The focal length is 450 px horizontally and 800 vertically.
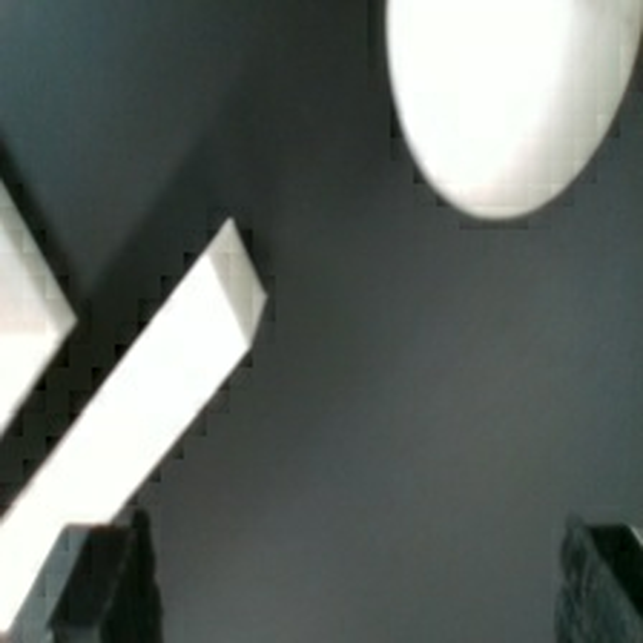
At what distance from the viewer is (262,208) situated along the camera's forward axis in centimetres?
16.1

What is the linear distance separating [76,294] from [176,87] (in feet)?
0.192

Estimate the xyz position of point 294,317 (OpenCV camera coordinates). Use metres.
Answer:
(-0.012, 0.000, 0.168)

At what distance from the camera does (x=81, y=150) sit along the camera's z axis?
15.9 cm

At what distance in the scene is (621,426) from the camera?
0.173 meters

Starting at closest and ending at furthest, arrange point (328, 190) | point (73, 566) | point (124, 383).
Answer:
point (73, 566) → point (124, 383) → point (328, 190)

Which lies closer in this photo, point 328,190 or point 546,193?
point 546,193

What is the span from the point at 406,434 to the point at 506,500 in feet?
0.141

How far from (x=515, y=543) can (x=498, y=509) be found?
0.038 ft

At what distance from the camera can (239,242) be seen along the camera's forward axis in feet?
0.526

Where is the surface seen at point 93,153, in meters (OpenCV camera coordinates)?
(-0.081, -0.032, 0.159)

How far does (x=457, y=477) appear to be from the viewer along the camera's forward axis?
17.8 centimetres

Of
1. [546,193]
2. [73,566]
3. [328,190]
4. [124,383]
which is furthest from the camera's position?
[328,190]

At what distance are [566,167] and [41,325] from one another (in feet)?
0.549

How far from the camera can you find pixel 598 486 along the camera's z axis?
17.7 cm

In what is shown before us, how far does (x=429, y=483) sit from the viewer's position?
17.9cm

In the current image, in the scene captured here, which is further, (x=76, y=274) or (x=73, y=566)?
(x=76, y=274)

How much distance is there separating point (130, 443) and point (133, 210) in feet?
0.158

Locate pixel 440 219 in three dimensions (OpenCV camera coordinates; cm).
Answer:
(4.1, -1.9, 16.1)

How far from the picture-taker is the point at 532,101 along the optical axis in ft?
0.337

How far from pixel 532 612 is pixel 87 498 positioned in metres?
0.171

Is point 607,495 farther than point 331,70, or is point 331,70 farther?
point 607,495

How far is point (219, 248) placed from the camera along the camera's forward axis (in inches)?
5.63
